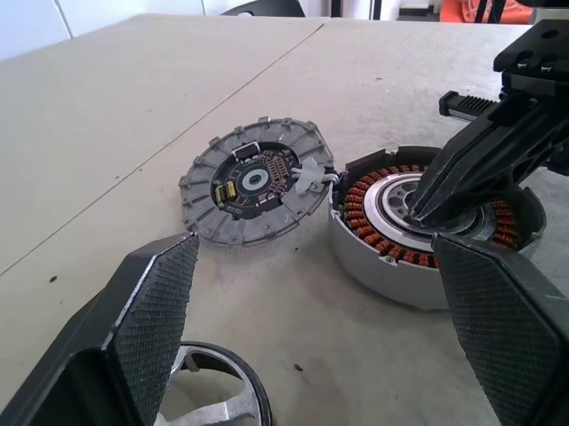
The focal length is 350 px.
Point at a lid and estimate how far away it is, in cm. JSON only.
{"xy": [244, 199], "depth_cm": 19.0}
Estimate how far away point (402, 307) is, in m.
0.152
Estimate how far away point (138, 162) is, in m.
0.261
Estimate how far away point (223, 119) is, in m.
0.305
